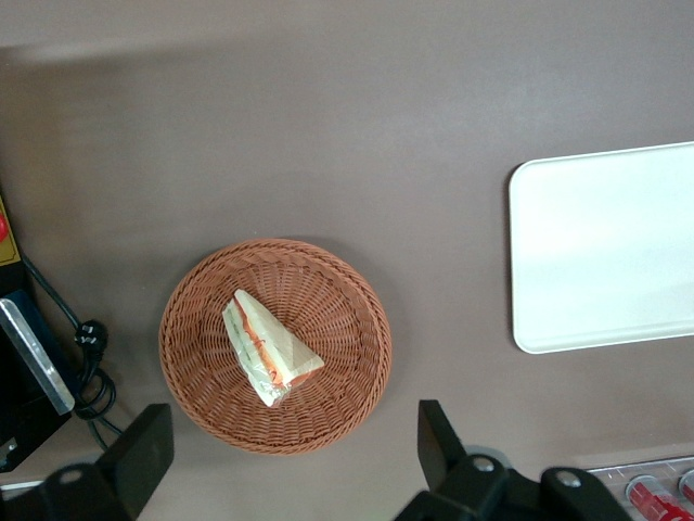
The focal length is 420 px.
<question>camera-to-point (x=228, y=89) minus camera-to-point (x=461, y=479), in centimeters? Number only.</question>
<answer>41.2</answer>
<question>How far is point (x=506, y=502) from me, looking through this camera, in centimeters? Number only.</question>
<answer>9.8</answer>
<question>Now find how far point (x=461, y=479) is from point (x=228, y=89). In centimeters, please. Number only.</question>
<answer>52.1</answer>
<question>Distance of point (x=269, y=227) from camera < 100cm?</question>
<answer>Yep</answer>
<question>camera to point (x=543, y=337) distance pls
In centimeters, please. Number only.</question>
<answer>58.9</answer>
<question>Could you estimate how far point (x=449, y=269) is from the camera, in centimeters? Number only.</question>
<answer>56.8</answer>
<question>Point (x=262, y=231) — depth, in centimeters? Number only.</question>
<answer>55.0</answer>
